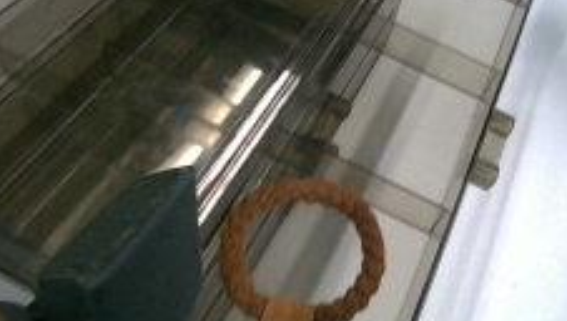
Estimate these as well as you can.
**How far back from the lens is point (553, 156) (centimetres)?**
30.2 cm.

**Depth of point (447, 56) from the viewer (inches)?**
8.3 in.

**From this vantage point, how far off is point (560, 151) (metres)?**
0.304 m.

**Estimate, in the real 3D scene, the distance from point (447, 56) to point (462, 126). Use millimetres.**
106 mm.

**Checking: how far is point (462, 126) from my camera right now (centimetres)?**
30.8 cm.

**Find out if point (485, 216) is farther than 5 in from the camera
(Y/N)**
Y.

